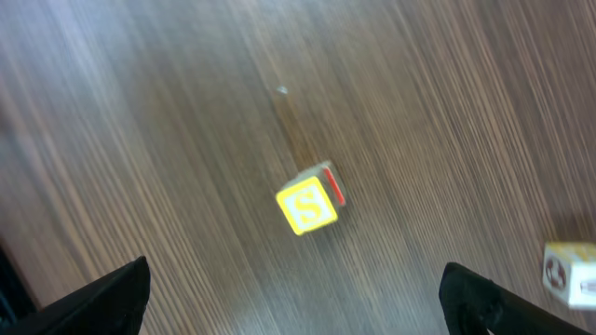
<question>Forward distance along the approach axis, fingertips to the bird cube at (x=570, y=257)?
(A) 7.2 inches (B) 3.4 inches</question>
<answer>B</answer>
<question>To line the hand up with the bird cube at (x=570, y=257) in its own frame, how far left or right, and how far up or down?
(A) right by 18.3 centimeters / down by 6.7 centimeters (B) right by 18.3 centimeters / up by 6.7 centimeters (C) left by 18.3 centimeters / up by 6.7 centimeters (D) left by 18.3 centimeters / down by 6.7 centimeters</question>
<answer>A</answer>
